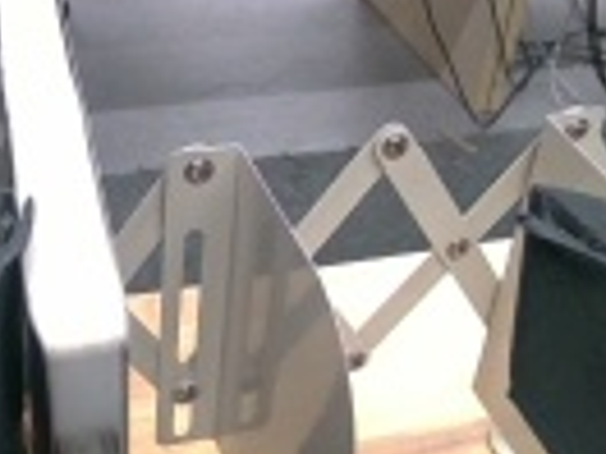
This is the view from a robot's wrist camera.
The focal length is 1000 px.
> Determine whether point column 521, row 89 or point column 75, row 153 is closer to the camera.
Point column 75, row 153 is closest.
> Determine whether point column 369, row 272 or point column 603, row 387 is closer to the camera.
Point column 603, row 387 is closest.
> Determine whether point column 360, row 424 or point column 190, row 112 is closer to the camera.
Point column 360, row 424 is closest.
> How far does point column 424, row 43 lie from the point of view of this shot in inches?
It's roughly 80.4 inches from the lens.
